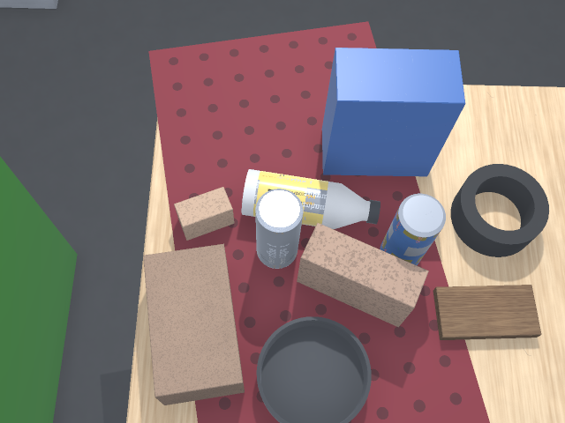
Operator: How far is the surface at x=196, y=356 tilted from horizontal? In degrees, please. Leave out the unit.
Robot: 0
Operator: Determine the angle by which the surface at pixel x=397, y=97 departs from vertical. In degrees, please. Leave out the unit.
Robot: 88
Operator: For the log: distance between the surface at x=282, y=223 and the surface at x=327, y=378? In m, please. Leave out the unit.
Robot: 0.202
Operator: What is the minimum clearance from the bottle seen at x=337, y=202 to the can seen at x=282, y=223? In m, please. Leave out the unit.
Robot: 0.005
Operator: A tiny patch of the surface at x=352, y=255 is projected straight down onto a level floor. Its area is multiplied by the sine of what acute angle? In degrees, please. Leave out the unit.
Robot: 90
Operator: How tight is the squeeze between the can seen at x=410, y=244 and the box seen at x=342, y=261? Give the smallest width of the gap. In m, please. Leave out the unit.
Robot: 0.017
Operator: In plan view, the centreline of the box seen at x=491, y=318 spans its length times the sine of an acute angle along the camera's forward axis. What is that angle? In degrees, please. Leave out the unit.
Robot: 2
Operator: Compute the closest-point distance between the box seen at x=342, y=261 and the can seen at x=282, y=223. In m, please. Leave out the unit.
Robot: 0.014
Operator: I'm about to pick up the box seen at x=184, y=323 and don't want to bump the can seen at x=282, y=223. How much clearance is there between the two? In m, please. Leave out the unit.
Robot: 0.040
